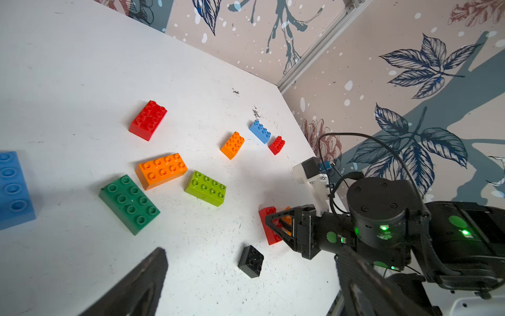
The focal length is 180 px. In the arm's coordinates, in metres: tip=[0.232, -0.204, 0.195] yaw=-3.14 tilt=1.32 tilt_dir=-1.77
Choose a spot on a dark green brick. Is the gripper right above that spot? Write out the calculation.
Dark green brick: at (121, 194)
Spot straight below the gripper: (147, 299)
Offset right in the image ≈ -0.071 m
Offset up in the image ≈ 0.085 m
Image right, in the arm's axes = (cos(yaw), sin(yaw)) = (cos(-3.14), sin(-3.14)) = (-1.000, -0.002)
Image up, in the arm's axes = (-sin(yaw), cos(yaw)) = (0.002, -1.000)
Move = offset right × image right + offset up × image up = -0.071 × (-1.000, -0.002) + 0.085 × (0.002, -1.000) = (0.071, -0.085) m
Target = tip + move = (0.232, -0.204) + (0.071, -0.085) = (0.303, -0.289) m
Distance to move = √(0.071² + (-0.085)²) = 0.111 m
Lined up (within 0.02 m)? 0.111 ≥ 0.02, so no
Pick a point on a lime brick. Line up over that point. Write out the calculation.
Lime brick: at (204, 188)
Spot straight below the gripper: (147, 299)
Offset right in the image ≈ 0.028 m
Offset up in the image ≈ 0.137 m
Image right, in the arm's axes = (cos(yaw), sin(yaw)) = (cos(-3.14), sin(-3.14)) = (-1.000, -0.002)
Image up, in the arm's axes = (-sin(yaw), cos(yaw)) = (0.002, -1.000)
Move = offset right × image right + offset up × image up = 0.028 × (-1.000, -0.002) + 0.137 × (0.002, -1.000) = (-0.028, -0.137) m
Target = tip + move = (0.232, -0.204) + (-0.028, -0.137) = (0.204, -0.341) m
Distance to move = √((-0.028)² + (-0.137)²) = 0.140 m
Lined up already (within 0.02 m)? 0.140 ≥ 0.02, so no
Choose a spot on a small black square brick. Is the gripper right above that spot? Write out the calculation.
Small black square brick: at (251, 259)
Spot straight below the gripper: (147, 299)
Offset right in the image ≈ 0.129 m
Offset up in the image ≈ 0.056 m
Image right, in the arm's axes = (cos(yaw), sin(yaw)) = (cos(-3.14), sin(-3.14)) = (-1.000, -0.002)
Image up, in the arm's axes = (-sin(yaw), cos(yaw)) = (0.002, -1.000)
Move = offset right × image right + offset up × image up = 0.129 × (-1.000, -0.002) + 0.056 × (0.002, -1.000) = (-0.129, -0.056) m
Target = tip + move = (0.232, -0.204) + (-0.129, -0.056) = (0.103, -0.260) m
Distance to move = √((-0.129)² + (-0.056)²) = 0.141 m
Lined up (within 0.02 m)? 0.141 ≥ 0.02, so no
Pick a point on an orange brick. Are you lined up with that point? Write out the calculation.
Orange brick: at (160, 170)
Spot straight below the gripper: (147, 299)
Offset right in the image ≈ -0.043 m (as if seen from straight overhead; perspective puts the point's pixel right of the landing spot)
Offset up in the image ≈ 0.133 m
Image right, in the arm's axes = (cos(yaw), sin(yaw)) = (cos(-3.14), sin(-3.14)) = (-1.000, -0.002)
Image up, in the arm's axes = (-sin(yaw), cos(yaw)) = (0.002, -1.000)
Move = offset right × image right + offset up × image up = -0.043 × (-1.000, -0.002) + 0.133 × (0.002, -1.000) = (0.043, -0.133) m
Target = tip + move = (0.232, -0.204) + (0.043, -0.133) = (0.275, -0.337) m
Distance to move = √(0.043² + (-0.133)²) = 0.140 m
Lined up (within 0.02 m)? 0.140 ≥ 0.02, so no
